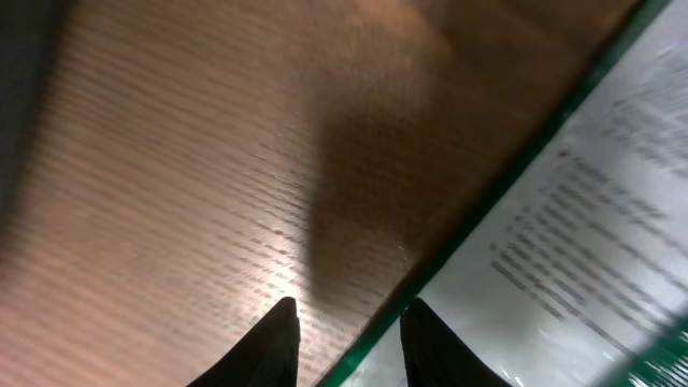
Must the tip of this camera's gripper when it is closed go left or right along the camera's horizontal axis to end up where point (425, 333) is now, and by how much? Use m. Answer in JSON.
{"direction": "right", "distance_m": 0.017}

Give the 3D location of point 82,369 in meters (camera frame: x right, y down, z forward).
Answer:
(-0.102, 0.067, 0.133)

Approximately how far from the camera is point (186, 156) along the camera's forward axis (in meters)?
0.117

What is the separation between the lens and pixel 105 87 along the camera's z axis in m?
0.116

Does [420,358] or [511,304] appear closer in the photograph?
[420,358]

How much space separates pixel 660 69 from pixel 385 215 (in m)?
0.084

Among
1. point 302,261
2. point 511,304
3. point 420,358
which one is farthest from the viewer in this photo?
point 302,261

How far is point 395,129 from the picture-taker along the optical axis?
11.0cm

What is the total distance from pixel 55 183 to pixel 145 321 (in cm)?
5.9

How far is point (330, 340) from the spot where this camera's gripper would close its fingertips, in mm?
32

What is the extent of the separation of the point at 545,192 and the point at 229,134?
98 mm

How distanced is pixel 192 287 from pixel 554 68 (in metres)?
0.138

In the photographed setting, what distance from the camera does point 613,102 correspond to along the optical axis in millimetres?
94

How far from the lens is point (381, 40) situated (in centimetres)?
10.6

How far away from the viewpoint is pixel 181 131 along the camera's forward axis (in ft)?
0.380

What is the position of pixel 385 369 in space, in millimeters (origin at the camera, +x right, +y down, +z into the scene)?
(13, 61, 121)

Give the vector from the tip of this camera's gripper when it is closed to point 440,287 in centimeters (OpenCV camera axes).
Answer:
(2.9, -0.6, 1.0)

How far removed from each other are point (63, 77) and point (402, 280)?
0.133 meters

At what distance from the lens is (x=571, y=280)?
0.092 metres

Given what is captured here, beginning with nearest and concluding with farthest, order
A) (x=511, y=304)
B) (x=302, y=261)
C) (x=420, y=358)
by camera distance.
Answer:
(x=420, y=358), (x=511, y=304), (x=302, y=261)

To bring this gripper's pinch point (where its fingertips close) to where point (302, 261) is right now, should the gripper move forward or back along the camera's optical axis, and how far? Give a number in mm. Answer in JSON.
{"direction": "forward", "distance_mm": 23}

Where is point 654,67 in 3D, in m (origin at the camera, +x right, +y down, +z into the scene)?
(0.081, -0.034, 0.091)

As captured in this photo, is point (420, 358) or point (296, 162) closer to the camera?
point (420, 358)

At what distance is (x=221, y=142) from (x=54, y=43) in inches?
2.59

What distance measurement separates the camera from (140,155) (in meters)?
0.118

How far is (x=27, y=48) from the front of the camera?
0.369 feet
